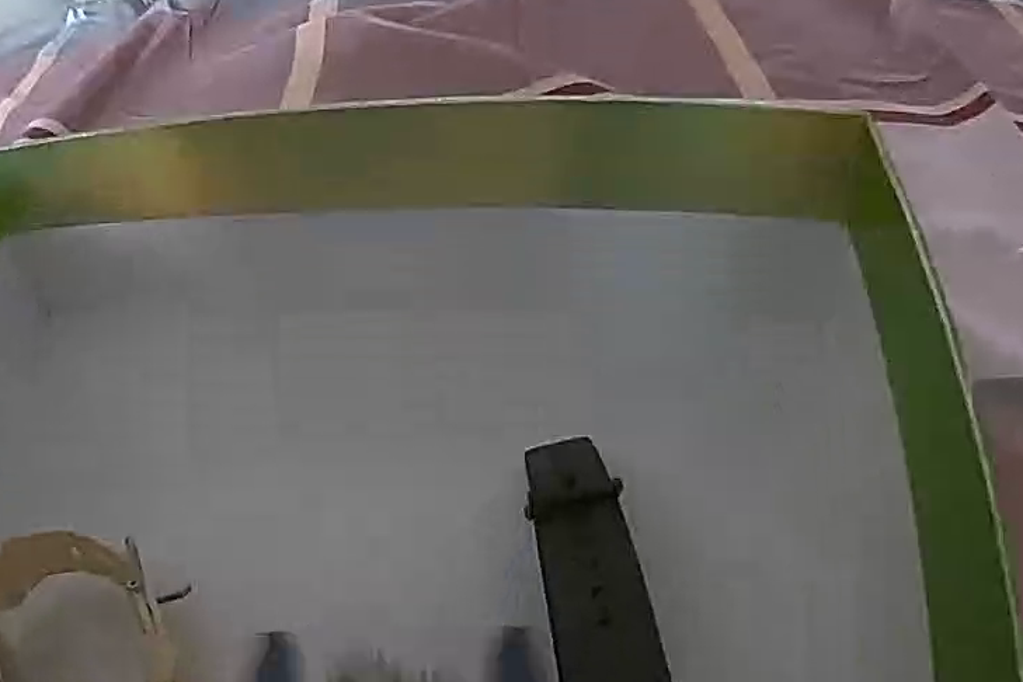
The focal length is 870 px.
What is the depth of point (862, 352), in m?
0.185
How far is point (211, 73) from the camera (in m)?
0.408
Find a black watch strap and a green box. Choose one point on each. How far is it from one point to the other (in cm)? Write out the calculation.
Black watch strap: at (594, 580), depth ≈ 16.2 cm
Green box: at (931, 425), depth ≈ 14.4 cm
Offset across the image ≈ 7.1 cm
Depth offset = 16.2 − 14.4 = 1.8 cm
Straight-line distance = √(offset across the image² + depth offset²) = √(7.1² + 1.8²) = 7.3 cm
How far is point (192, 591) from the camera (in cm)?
21.0
